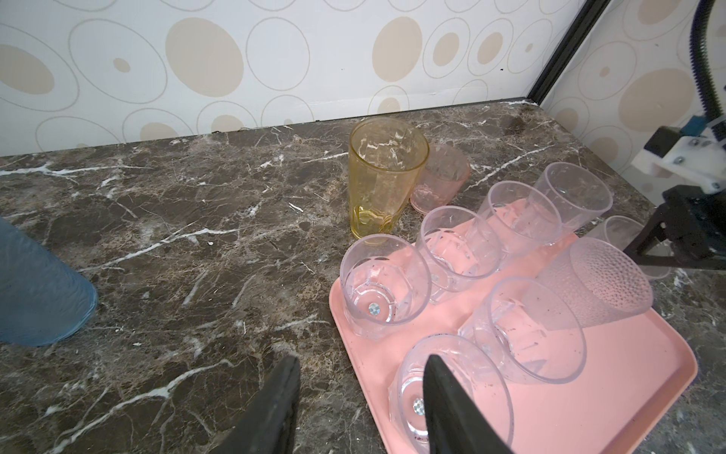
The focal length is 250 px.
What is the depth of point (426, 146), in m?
0.263
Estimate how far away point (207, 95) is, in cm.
43.5
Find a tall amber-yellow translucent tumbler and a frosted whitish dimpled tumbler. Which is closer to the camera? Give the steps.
Tall amber-yellow translucent tumbler: pixel (389, 147), depth: about 29.4 cm
Frosted whitish dimpled tumbler: pixel (593, 276), depth: about 24.3 cm
Comparison: 24.3 < 29.4
Answer: frosted whitish dimpled tumbler
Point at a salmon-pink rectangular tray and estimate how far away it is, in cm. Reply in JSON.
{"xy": [598, 413], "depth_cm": 26.7}
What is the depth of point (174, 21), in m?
0.355
